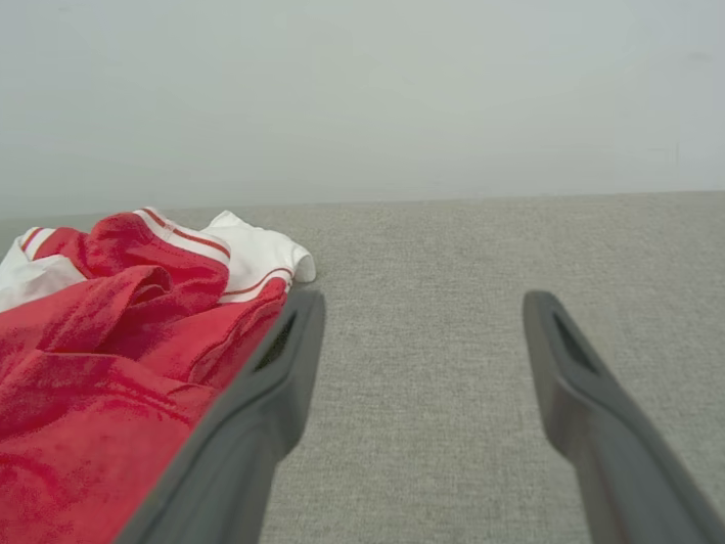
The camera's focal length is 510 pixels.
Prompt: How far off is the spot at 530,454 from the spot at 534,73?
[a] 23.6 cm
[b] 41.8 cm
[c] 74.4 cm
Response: b

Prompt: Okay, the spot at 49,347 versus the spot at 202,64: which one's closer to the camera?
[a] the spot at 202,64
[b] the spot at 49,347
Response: b

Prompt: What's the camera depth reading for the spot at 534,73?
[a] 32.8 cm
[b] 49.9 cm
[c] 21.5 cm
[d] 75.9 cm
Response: b

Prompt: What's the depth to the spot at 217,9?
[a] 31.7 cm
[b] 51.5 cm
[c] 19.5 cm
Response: b

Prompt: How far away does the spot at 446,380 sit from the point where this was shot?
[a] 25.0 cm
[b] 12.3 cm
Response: a

